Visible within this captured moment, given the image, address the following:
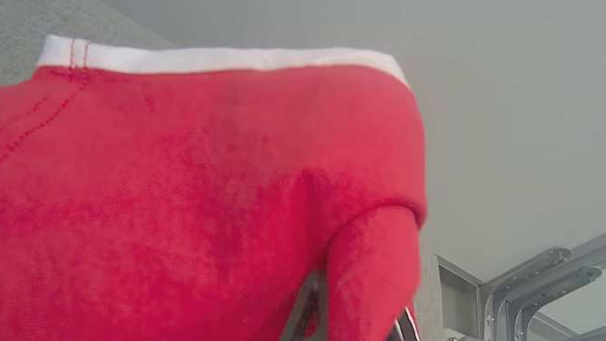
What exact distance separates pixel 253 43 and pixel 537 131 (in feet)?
1.18

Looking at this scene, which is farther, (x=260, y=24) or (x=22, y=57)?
(x=260, y=24)

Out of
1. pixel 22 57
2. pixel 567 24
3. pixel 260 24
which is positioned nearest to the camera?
pixel 22 57

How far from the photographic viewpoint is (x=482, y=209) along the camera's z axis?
2.034 feet

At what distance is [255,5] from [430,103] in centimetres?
23.3

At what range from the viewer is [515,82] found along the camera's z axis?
503 millimetres

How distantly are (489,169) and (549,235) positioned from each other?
0.489ft

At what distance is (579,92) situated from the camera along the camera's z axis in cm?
48.9

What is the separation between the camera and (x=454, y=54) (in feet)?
1.66

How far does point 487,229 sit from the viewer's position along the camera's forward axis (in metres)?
0.64

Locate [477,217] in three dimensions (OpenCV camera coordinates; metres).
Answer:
(0.253, 0.067, 0.631)

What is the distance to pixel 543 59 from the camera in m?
0.48

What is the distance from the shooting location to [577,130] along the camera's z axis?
1.682 feet

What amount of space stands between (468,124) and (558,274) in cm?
30.3

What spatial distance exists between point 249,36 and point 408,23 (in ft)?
0.62

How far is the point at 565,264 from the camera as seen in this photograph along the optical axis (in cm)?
63.3

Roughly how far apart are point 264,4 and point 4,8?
12.39 inches

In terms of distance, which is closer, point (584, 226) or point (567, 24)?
point (567, 24)

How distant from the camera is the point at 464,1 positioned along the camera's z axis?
18.60 inches

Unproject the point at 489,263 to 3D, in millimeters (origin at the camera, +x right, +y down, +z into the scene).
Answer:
(298, 146, 679)

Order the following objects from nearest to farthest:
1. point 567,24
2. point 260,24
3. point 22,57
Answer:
point 22,57 < point 567,24 < point 260,24

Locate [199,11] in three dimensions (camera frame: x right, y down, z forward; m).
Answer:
(-0.122, -0.186, 0.570)
